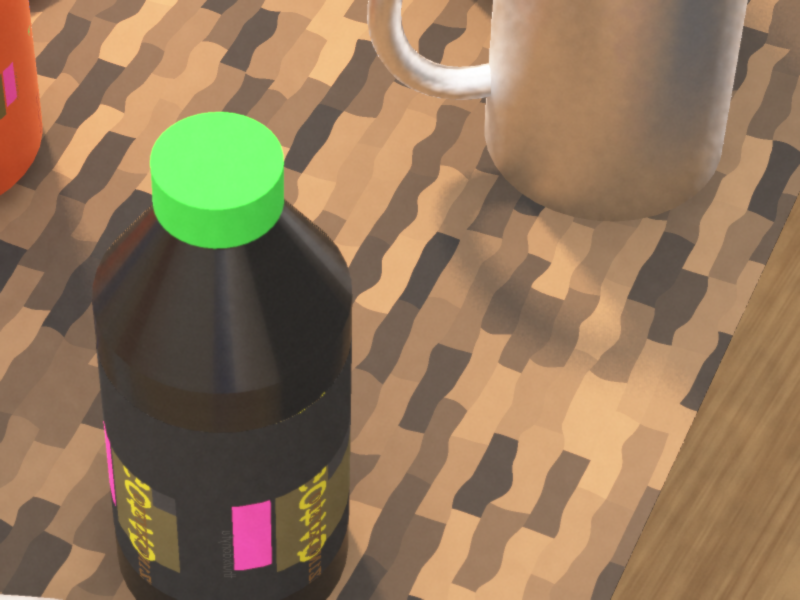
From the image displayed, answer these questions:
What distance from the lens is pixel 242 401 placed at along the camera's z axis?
614mm

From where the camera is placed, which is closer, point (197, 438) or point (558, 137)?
point (197, 438)

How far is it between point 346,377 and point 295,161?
0.560ft

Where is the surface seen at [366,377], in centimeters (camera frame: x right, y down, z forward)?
(-0.9, 2.2, 74.8)

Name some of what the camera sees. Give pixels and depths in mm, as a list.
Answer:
- bottle (225,377): 609 mm

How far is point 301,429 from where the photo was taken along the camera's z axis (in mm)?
632

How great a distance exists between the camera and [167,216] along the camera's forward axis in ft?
1.95

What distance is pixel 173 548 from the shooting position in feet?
2.17

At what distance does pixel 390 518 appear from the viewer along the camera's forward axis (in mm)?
716

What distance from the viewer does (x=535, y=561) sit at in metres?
0.71

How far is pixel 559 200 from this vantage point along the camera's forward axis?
2.578 ft

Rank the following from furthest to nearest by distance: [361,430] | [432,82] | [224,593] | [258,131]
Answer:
1. [432,82]
2. [361,430]
3. [224,593]
4. [258,131]

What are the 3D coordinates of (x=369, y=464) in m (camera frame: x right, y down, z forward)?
(-0.008, 0.045, 0.728)

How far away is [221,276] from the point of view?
0.60 meters

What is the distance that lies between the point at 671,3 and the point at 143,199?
0.17 metres

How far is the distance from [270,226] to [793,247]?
118.1cm

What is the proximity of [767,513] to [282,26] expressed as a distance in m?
0.84

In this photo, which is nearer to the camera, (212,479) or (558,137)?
(212,479)
